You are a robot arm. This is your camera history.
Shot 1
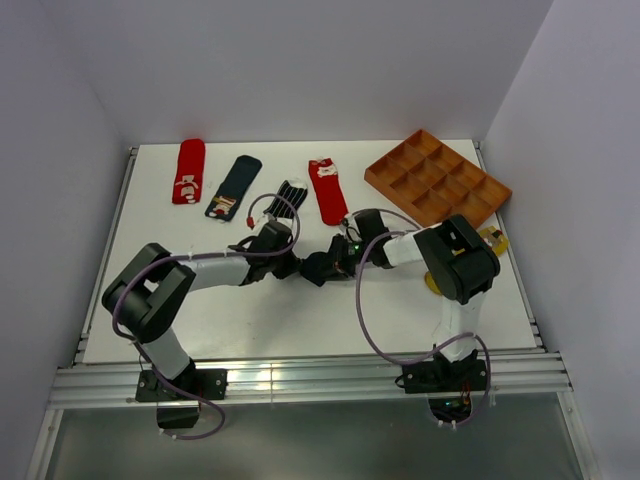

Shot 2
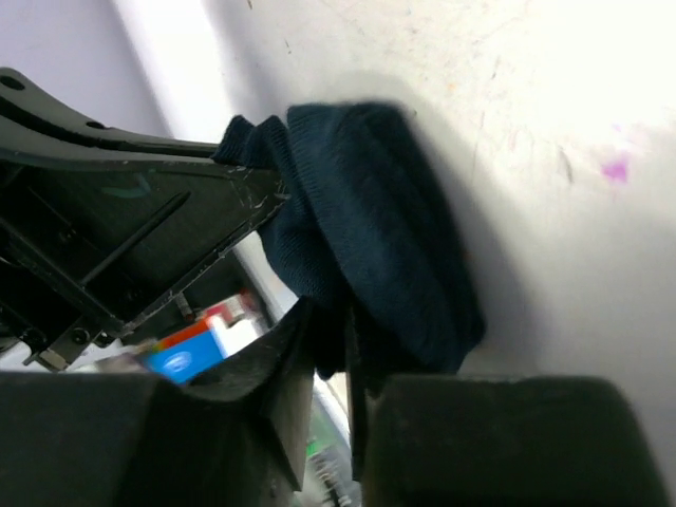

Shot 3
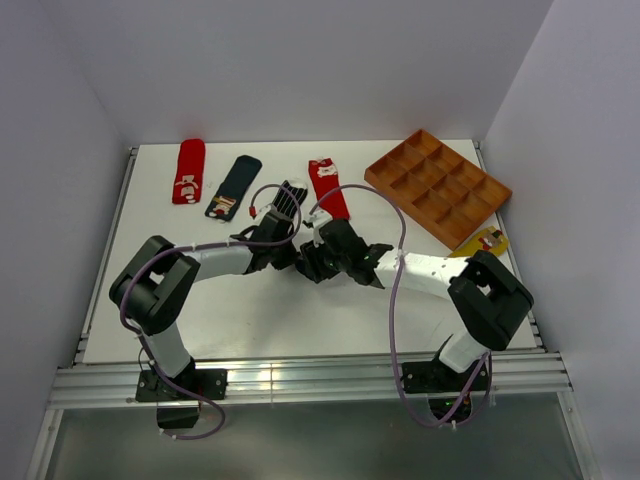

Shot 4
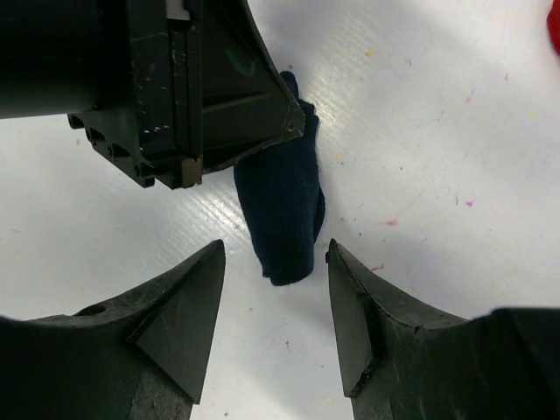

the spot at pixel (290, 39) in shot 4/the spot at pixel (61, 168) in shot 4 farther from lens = spot at pixel (61, 168) in shot 4
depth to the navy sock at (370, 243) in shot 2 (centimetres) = 9.3
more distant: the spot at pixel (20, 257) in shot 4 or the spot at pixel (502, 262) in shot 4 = spot at pixel (20, 257) in shot 4
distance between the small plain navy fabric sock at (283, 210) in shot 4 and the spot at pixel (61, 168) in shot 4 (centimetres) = 15.5
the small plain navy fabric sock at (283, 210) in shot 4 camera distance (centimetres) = 17.5
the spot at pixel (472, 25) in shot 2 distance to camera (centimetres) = 6.0
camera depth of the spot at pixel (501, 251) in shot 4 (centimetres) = 18.3
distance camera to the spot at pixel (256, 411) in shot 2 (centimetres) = 7.0
